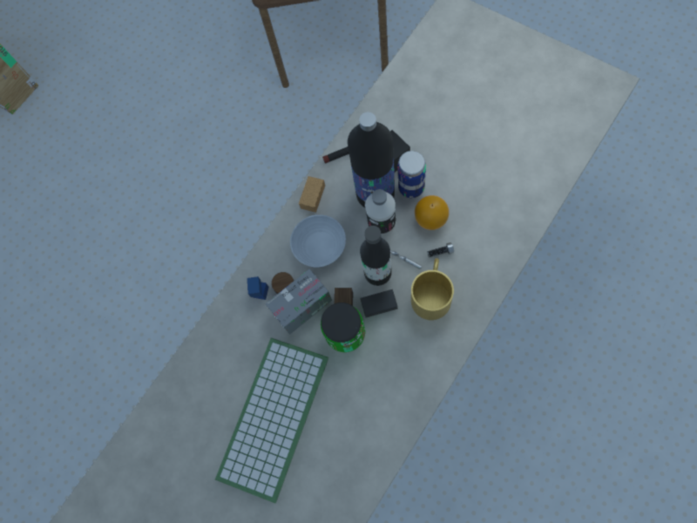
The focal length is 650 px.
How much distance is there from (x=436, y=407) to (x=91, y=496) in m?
0.713

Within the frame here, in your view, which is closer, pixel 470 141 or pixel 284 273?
pixel 284 273

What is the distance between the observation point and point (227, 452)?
1.291m

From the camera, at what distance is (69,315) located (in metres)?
2.224

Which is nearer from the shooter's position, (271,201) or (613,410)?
(613,410)

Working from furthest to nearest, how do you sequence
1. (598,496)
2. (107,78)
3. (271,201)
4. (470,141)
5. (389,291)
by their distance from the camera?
(107,78), (271,201), (598,496), (470,141), (389,291)

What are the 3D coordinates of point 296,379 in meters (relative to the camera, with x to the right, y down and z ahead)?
(-0.106, 0.242, 1.327)

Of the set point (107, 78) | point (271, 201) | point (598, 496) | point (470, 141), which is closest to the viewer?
point (470, 141)

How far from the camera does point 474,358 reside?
6.755 ft

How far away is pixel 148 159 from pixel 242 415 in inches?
54.80

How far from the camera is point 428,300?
136.9cm

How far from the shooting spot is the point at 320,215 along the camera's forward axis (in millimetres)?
1419

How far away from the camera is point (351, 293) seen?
135.4 cm

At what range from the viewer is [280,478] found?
1266 mm

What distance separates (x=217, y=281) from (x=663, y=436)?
148.9cm

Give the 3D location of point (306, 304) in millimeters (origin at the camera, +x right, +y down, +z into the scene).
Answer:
(-86, 88, 1321)

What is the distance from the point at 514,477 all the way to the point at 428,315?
87.9 centimetres

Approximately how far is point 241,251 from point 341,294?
3.169ft

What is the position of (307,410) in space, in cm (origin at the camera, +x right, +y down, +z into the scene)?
(-8.3, 29.9, 130.5)

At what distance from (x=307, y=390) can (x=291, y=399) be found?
3.7 cm

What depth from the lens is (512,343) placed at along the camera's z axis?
2064 mm

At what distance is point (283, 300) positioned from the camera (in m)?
1.328
